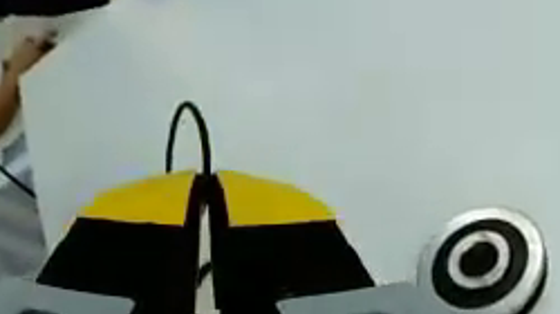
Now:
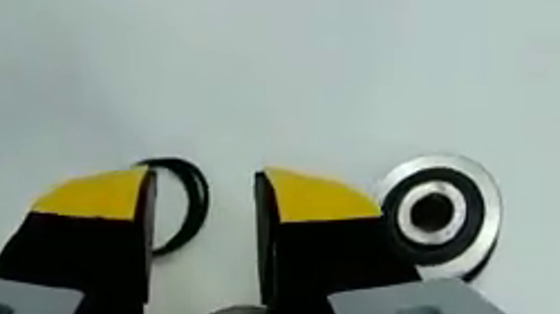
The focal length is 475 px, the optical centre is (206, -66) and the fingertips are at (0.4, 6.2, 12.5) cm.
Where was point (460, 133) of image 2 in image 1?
[504, 185]
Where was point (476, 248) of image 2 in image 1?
[519, 291]
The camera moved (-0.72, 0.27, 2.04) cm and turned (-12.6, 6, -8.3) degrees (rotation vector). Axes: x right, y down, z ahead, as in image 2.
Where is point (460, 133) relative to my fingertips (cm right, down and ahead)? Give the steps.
Same point in image 1: (504, 185)
Lens distortion: too large to triangulate
Depth ≈ 13.9 cm
Right of the camera ≈ 8.9 cm
Down from the camera ≈ 7.0 cm
From the fingertips = (right, down, depth) − fingertips = (8.9, 7.0, 13.9) − (0.4, 6.2, 12.5) = (8.5, 0.8, 1.4) cm
If I closed now, would that point be between the fingertips? no
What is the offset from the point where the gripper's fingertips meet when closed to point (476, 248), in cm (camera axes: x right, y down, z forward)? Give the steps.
Same point in image 1: (519, 291)
Lens distortion: too large to triangulate
Depth ≈ 9.2 cm
Right of the camera ≈ 7.3 cm
Down from the camera ≈ 8.5 cm
From the fingertips = (right, down, depth) − fingertips = (7.3, 8.5, 9.2) − (0.4, 6.2, 12.5) = (6.9, 2.3, -3.3) cm
If I closed now, would that point be between the fingertips? no
